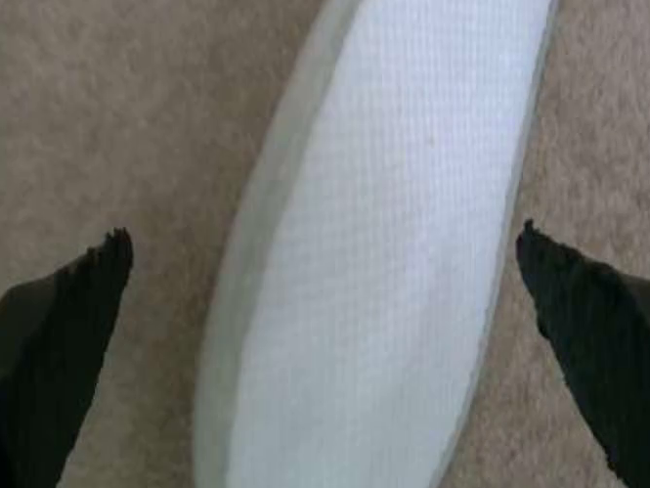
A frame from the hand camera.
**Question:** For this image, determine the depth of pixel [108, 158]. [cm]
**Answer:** 16.9 cm or so.

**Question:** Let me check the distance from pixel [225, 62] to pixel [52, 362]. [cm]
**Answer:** Best guess: 11.8 cm.

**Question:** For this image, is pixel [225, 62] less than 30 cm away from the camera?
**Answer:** yes

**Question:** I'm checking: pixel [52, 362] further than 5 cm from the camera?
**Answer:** yes

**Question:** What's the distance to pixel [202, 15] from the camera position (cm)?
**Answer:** Looks like 18.0 cm.

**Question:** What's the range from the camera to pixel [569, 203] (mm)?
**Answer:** 207 mm.

